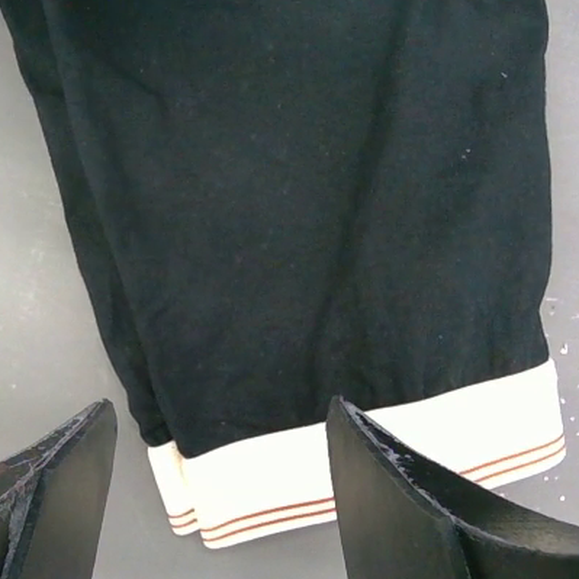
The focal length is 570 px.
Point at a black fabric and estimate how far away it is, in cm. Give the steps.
Location: (304, 177)
Edges: (68, 223), (549, 223)
Span in the image = 549 − 68 = 481 px
Real span ≈ 16.4 cm
Distance from the camera = focal length × real span / span in the image = 570 × 16.4 / 481 = 19.4 cm
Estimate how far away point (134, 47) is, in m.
0.19
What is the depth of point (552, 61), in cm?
21.1
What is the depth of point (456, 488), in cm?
9.2
